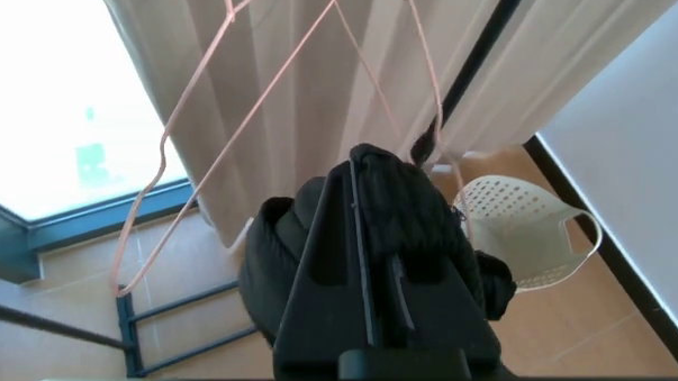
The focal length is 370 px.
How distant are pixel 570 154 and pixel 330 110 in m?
1.121

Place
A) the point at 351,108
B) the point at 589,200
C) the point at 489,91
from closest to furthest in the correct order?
1. the point at 351,108
2. the point at 489,91
3. the point at 589,200

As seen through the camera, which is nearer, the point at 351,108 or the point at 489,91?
the point at 351,108

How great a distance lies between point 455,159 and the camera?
4.951 feet

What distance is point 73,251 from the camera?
1235 millimetres

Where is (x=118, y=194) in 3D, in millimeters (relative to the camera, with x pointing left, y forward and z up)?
(759, 1257, -15)

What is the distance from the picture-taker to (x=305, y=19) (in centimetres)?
65.1

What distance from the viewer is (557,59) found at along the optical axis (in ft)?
3.538

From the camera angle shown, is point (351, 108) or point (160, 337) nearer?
point (351, 108)

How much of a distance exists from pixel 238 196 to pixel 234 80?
18.54 inches

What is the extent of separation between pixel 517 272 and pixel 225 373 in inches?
41.11

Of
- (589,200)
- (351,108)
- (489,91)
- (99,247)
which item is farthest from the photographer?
(589,200)

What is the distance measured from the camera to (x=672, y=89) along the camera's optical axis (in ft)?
3.607

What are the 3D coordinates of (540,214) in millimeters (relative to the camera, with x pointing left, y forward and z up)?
(-691, 1257, -80)

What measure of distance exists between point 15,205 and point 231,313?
0.735 m

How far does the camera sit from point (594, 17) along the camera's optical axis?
95.4 centimetres

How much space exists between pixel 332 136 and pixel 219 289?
662 millimetres

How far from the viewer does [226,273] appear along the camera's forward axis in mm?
1272

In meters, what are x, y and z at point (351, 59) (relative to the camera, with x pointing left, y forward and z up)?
(-0.026, 0.750, 0.270)

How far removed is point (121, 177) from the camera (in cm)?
118.3

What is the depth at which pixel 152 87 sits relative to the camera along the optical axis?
0.609m

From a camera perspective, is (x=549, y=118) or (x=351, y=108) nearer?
(x=351, y=108)

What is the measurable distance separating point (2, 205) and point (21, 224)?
10.1 cm
